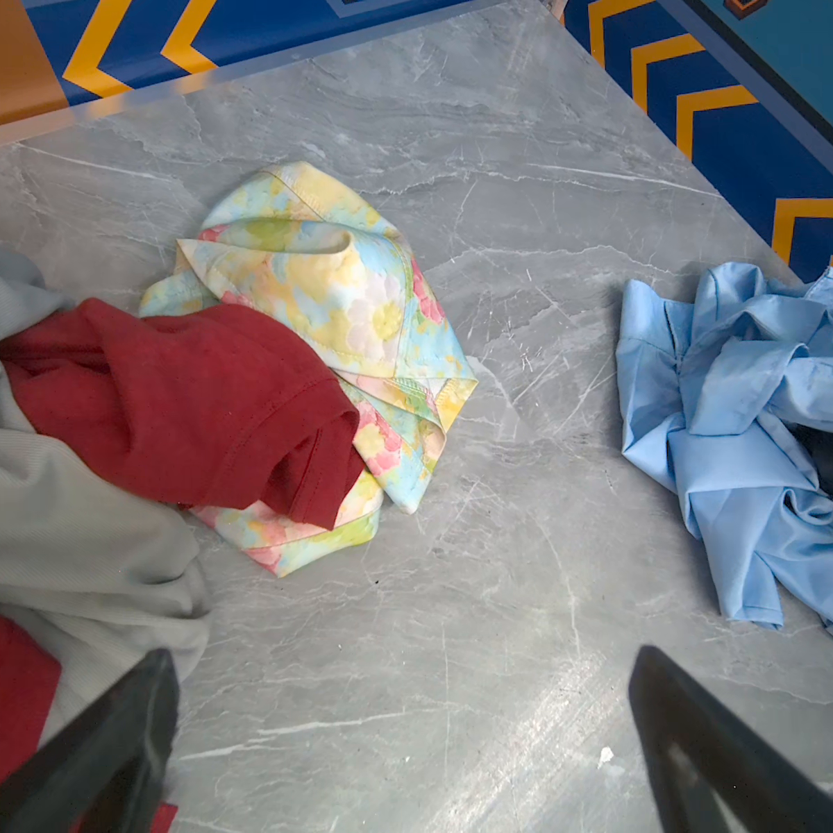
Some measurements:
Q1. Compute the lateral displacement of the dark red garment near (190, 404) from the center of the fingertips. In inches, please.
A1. It's 3.7 in left.

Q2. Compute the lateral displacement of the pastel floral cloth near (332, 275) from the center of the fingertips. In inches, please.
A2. It's 1.5 in left.

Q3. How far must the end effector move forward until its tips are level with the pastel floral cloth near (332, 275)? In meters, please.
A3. That'd be 0.193 m.

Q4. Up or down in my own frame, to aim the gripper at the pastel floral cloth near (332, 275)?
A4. It's up in the gripper's frame.

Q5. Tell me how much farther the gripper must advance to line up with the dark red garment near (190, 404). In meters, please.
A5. Around 0.127 m to go.

